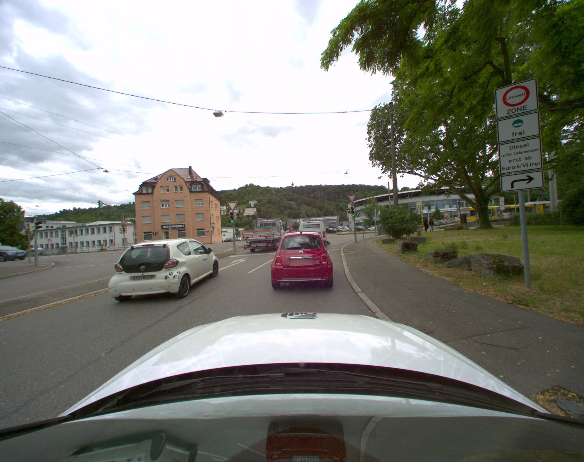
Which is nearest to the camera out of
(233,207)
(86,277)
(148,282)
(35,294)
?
(148,282)

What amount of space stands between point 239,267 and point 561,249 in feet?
38.4

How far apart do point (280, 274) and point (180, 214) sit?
165 feet

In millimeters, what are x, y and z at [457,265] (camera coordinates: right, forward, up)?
(4768, 6472, -1035)

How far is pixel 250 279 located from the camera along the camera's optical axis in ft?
23.0

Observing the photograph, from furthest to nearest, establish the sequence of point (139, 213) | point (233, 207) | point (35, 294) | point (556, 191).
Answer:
point (139, 213) → point (556, 191) → point (233, 207) → point (35, 294)

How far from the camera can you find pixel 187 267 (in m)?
5.59

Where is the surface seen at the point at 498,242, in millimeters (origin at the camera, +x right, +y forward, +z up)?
(9459, 10200, -602)

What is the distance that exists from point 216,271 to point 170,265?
3.01 meters

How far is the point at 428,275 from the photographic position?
5987 mm

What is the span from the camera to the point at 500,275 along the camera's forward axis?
15.8 ft

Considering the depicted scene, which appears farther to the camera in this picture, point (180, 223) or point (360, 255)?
point (180, 223)

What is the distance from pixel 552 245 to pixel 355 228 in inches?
2383

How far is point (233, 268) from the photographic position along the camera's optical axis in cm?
916

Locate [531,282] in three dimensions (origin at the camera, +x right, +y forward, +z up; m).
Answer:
(4.72, 4.38, -1.05)

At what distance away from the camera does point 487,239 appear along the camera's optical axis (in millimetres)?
12067

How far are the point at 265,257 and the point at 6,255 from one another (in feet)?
86.0

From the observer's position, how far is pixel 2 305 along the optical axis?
5157mm

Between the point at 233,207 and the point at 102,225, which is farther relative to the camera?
the point at 102,225

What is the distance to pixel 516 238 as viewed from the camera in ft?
37.7

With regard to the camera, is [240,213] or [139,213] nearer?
[240,213]

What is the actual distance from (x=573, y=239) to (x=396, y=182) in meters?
10.6

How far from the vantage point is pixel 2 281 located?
1014 centimetres
